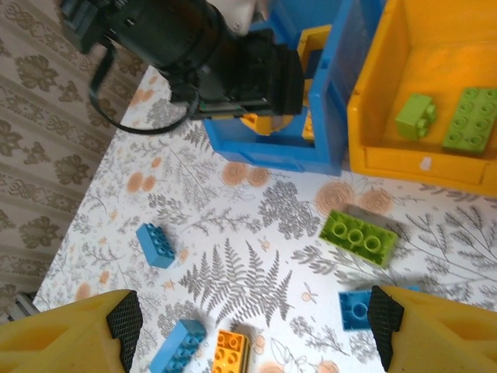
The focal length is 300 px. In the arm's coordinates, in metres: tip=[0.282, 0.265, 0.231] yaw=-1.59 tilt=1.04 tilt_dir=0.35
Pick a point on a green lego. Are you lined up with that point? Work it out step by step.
Green lego: at (371, 242)
Spot straight below the gripper: (387, 329)
Error right in the picture ~ 0.005 m (as if seen from straight overhead; perspective puts the point's pixel left of the landing spot)
Error up in the picture ~ 0.070 m
Picture right, in the arm's axes = (cos(yaw), sin(yaw)) = (cos(-1.59), sin(-1.59)) = (-0.019, -1.000)
Picture up, in the arm's axes = (-sin(yaw), cos(yaw)) = (1.000, -0.019)
Move = error right * picture right + error up * picture up = 0.005 * (-0.019, -1.000) + 0.070 * (1.000, -0.019) = (0.070, -0.006) m
Target = tip + move = (0.282, 0.265) + (0.070, -0.006) = (0.352, 0.259) m
Distance to move = sqrt(0.070**2 + (-0.006)**2) = 0.070 m
Lined up (within 0.02 m)? 0.070 >= 0.02, so no
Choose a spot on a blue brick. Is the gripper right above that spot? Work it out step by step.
Blue brick: at (354, 302)
Spot straight below the gripper: (387, 329)
Error right in the picture ~ -0.019 m
Error up in the picture ~ 0.022 m
Picture right, in the arm's axes = (cos(yaw), sin(yaw)) = (cos(-1.59), sin(-1.59)) = (-0.019, -1.000)
Picture up, in the arm's axes = (-sin(yaw), cos(yaw)) = (1.000, -0.019)
Move = error right * picture right + error up * picture up = -0.019 * (-0.019, -1.000) + 0.022 * (1.000, -0.019) = (0.022, 0.019) m
Target = tip + move = (0.282, 0.265) + (0.022, 0.019) = (0.304, 0.284) m
Distance to move = sqrt(0.022**2 + 0.019**2) = 0.029 m
Lined up (within 0.02 m)? 0.029 >= 0.02, so no
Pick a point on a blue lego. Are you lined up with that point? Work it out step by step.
Blue lego: at (173, 357)
Spot straight below the gripper: (387, 329)
Error right in the picture ~ -0.217 m
Error up in the picture ~ -0.018 m
Picture right, in the arm's axes = (cos(yaw), sin(yaw)) = (cos(-1.59), sin(-1.59)) = (-0.019, -1.000)
Picture up, in the arm's axes = (-sin(yaw), cos(yaw)) = (1.000, -0.019)
Move = error right * picture right + error up * picture up = -0.217 * (-0.019, -1.000) + (-0.018) * (1.000, -0.019) = (-0.014, 0.217) m
Target = tip + move = (0.282, 0.265) + (-0.014, 0.217) = (0.268, 0.482) m
Distance to move = sqrt((-0.014)**2 + 0.217**2) = 0.217 m
Lined up (within 0.02 m)? 0.217 >= 0.02, so no
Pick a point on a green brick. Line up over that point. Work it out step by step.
Green brick: at (416, 116)
Spot straight below the gripper: (387, 329)
Error right in the picture ~ 0.070 m
Error up in the picture ~ 0.172 m
Picture right, in the arm's axes = (cos(yaw), sin(yaw)) = (cos(-1.59), sin(-1.59)) = (-0.019, -1.000)
Picture up, in the arm's axes = (-sin(yaw), cos(yaw)) = (1.000, -0.019)
Move = error right * picture right + error up * picture up = 0.070 * (-0.019, -1.000) + 0.172 * (1.000, -0.019) = (0.171, -0.073) m
Target = tip + move = (0.282, 0.265) + (0.171, -0.073) = (0.453, 0.192) m
Distance to move = sqrt(0.171**2 + (-0.073)**2) = 0.186 m
Lined up already (within 0.02 m)? 0.186 >= 0.02, so no
